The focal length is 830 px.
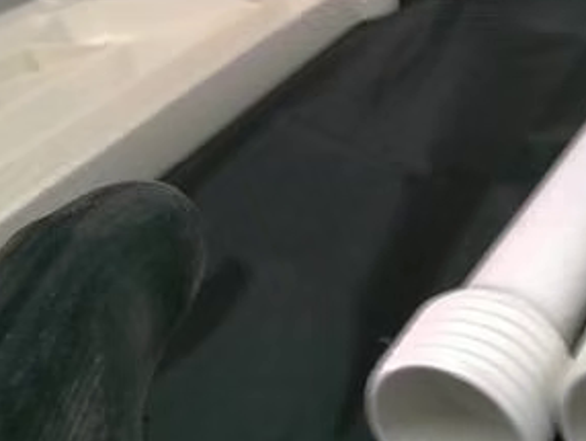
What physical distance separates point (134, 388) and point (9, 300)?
17mm

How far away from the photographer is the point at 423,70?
497mm

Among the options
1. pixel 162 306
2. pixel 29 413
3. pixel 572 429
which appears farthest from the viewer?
pixel 572 429

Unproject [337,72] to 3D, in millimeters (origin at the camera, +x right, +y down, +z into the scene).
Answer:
(29, -96, 535)

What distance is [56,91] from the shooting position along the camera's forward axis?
0.557 metres

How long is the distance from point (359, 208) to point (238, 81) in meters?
0.199

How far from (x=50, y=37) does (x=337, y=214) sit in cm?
49.5

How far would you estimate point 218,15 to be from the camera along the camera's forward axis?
0.642 metres

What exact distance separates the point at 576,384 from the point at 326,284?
11.5 centimetres

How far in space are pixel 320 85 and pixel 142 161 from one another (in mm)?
132

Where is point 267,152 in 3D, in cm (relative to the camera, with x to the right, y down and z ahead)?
(-1.3, -3.5, 42.7)

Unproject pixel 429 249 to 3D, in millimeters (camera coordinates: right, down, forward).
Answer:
(49, 10, 300)

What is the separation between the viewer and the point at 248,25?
0.592 metres

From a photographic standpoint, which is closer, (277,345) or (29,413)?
(29,413)

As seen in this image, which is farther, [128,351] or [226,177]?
[226,177]

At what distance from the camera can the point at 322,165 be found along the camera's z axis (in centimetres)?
39.8

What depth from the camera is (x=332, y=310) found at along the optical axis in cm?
28.0

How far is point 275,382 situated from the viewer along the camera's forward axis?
0.250 meters

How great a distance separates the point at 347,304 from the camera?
11.04 inches

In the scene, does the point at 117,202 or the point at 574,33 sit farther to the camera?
the point at 574,33

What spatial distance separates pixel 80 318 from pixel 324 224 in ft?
0.876

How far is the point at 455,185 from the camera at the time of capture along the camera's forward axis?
0.342m

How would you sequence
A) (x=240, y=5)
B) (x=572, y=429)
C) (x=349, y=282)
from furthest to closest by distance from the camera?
1. (x=240, y=5)
2. (x=349, y=282)
3. (x=572, y=429)
